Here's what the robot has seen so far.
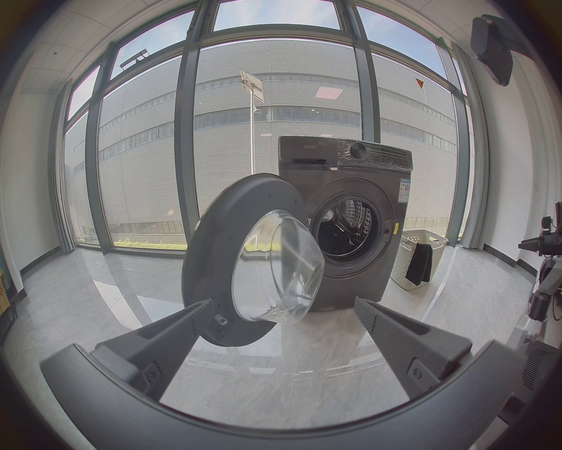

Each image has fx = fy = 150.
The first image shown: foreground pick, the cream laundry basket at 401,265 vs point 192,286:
Point 192,286
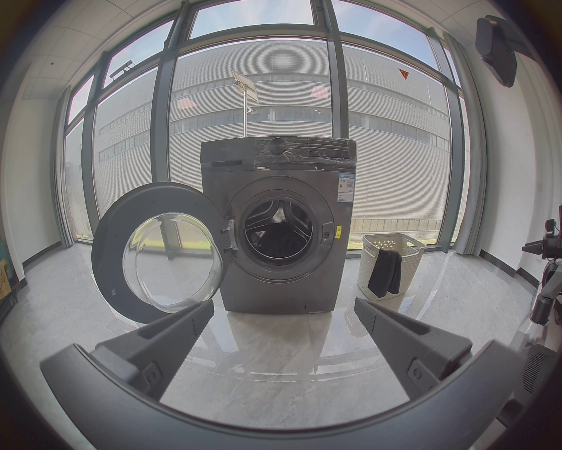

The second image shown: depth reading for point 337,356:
19.5 inches
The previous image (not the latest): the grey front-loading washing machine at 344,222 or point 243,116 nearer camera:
The grey front-loading washing machine at 344,222
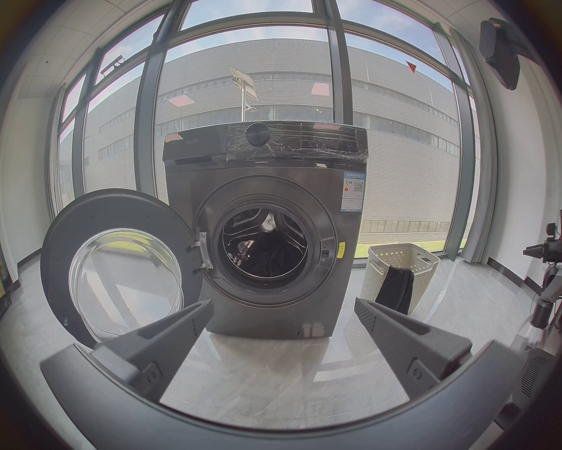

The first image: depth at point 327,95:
38.8 inches
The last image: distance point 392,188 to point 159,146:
74.0 inches
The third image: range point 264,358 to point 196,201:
26.0 inches
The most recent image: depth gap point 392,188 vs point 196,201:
23.0 inches
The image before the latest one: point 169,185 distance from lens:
14.0 inches
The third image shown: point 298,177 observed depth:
14.9 inches
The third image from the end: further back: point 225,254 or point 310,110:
Point 310,110
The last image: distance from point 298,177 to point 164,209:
13.7 inches
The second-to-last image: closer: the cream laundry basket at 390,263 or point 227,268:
Point 227,268
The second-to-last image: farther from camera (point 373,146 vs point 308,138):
Point 373,146
